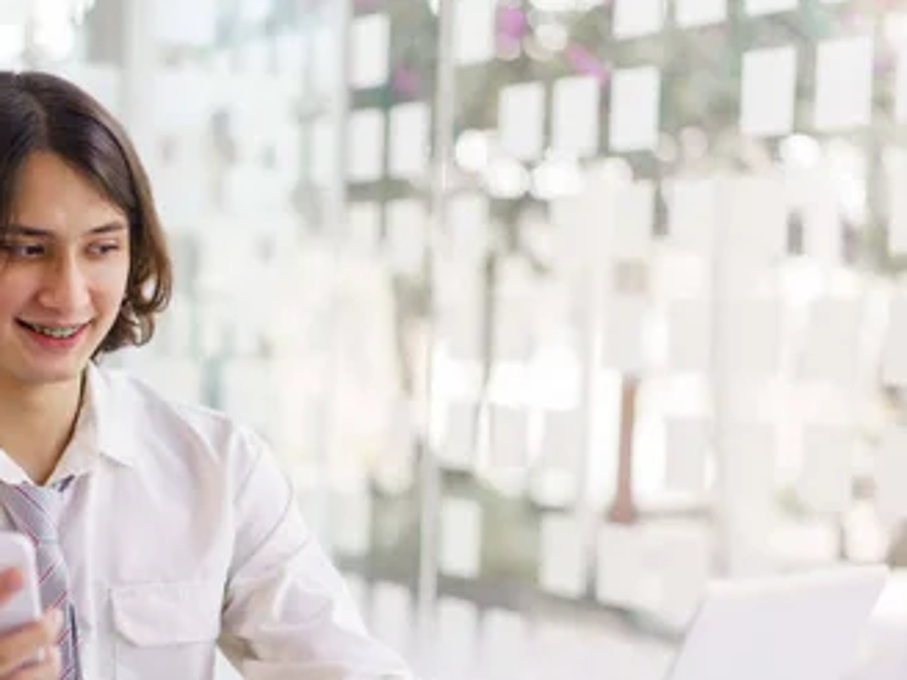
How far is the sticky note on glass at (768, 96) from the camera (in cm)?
372.1
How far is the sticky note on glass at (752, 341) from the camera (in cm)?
374.0
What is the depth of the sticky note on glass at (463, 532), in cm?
462.1
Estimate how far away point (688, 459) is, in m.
3.914
